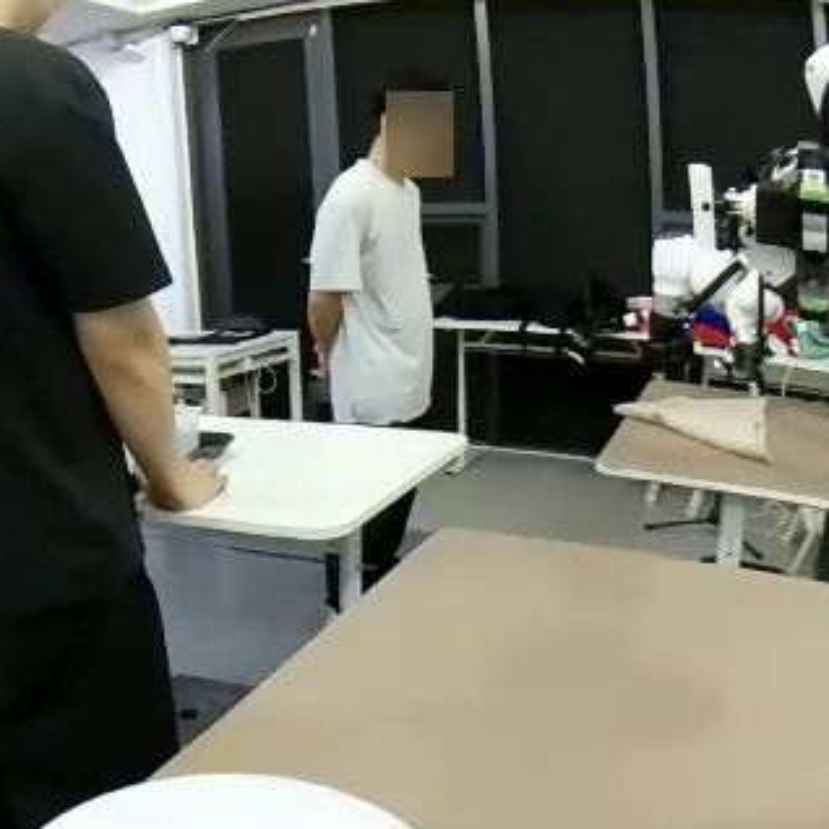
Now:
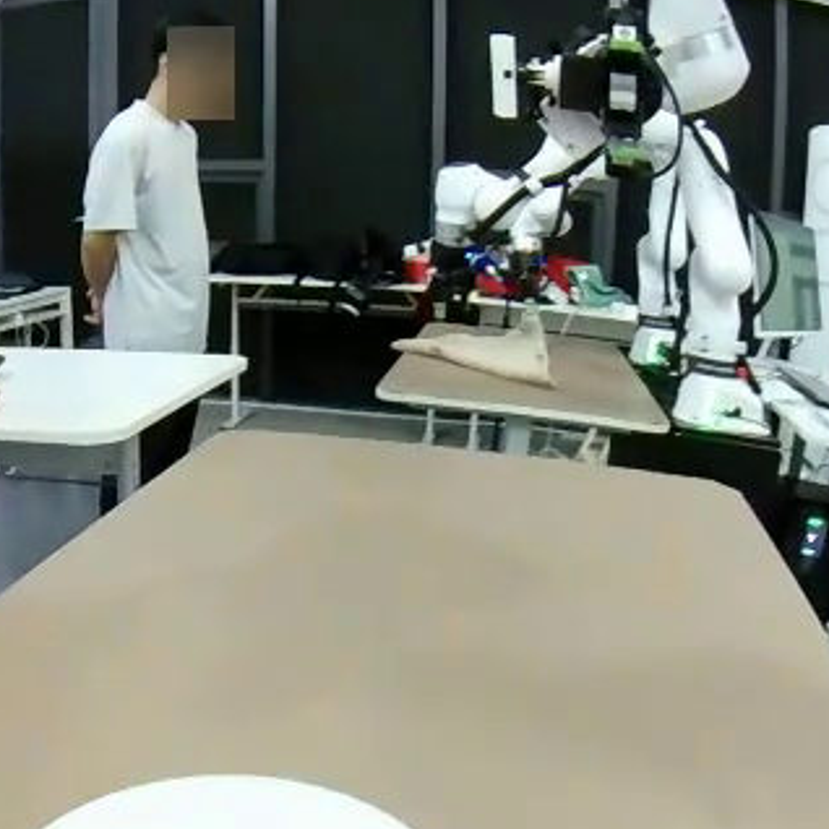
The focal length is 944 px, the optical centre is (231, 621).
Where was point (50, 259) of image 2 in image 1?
[278, 298]
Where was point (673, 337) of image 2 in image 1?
out of view
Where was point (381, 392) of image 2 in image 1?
[602, 465]
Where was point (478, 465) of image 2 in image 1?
[680, 576]
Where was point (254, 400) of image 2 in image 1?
[480, 443]
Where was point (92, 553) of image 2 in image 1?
[310, 674]
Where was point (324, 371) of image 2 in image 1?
[550, 416]
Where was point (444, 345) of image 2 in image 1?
[664, 410]
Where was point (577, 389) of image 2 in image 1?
[791, 463]
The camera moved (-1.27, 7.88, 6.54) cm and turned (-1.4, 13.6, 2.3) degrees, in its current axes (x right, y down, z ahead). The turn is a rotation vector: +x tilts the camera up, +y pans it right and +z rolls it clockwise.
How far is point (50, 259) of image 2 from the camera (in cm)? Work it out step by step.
Same point in image 1: (278, 298)
Lens distortion: too large to triangulate
Depth ~ 546.5 cm
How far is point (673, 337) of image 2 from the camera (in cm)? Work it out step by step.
Same point in image 1: out of view, so can't triangulate
Depth ~ 224.4 cm
